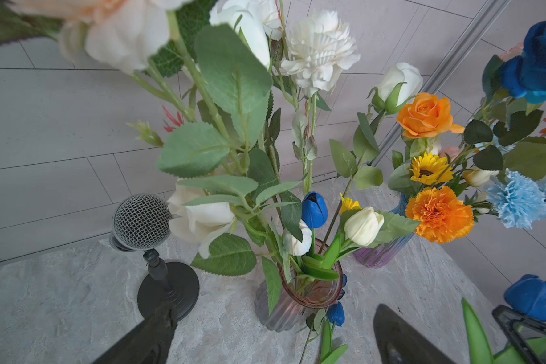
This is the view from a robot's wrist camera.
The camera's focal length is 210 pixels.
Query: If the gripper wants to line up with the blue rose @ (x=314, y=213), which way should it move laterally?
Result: right
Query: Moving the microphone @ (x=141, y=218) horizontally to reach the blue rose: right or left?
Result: right
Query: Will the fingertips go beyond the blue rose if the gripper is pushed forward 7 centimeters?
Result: No.
